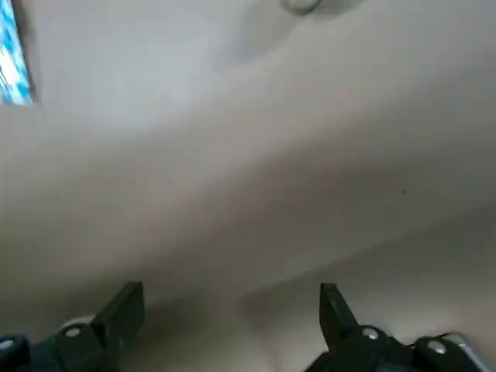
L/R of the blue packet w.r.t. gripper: Left
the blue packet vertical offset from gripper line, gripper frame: 6 inches up
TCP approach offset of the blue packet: 7 inches
